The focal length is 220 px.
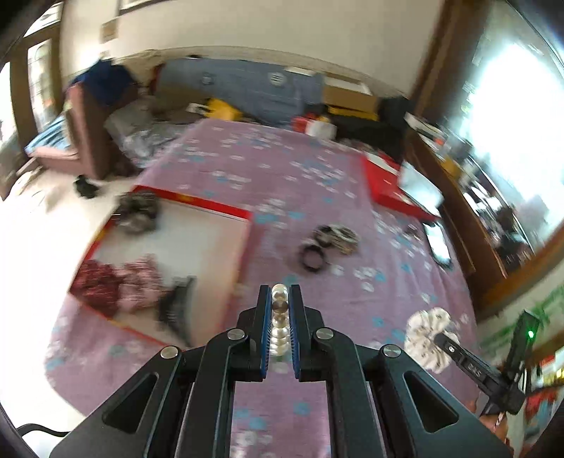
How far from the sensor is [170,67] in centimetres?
127.7

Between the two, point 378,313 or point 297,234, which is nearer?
point 378,313

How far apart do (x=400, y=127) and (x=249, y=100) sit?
3.707 feet

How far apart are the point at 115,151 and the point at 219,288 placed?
175.4 centimetres

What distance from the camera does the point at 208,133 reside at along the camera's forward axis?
2.002 feet

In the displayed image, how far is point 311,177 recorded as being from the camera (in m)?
0.56

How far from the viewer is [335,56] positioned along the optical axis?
1.29 m

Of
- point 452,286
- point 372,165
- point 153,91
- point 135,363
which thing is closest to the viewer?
point 135,363

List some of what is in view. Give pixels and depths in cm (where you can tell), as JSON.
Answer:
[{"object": "bed", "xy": [317, 169], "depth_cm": 58.9}, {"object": "red-rimmed tray", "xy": [197, 203], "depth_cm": 39.5}, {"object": "pearl bead strand", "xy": [280, 317]}]

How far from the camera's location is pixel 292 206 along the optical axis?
472mm

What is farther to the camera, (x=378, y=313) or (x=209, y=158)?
(x=209, y=158)

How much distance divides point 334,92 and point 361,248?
1.14 meters

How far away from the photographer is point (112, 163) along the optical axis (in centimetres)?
139.0

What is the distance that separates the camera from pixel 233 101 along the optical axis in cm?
141.2

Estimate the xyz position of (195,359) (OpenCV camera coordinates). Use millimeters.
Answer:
(-31, 45, 65)

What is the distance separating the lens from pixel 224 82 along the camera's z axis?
1.34 meters

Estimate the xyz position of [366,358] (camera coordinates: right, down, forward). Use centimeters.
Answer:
(3.1, 4.4, 6.4)

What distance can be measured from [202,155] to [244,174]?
5.41 inches
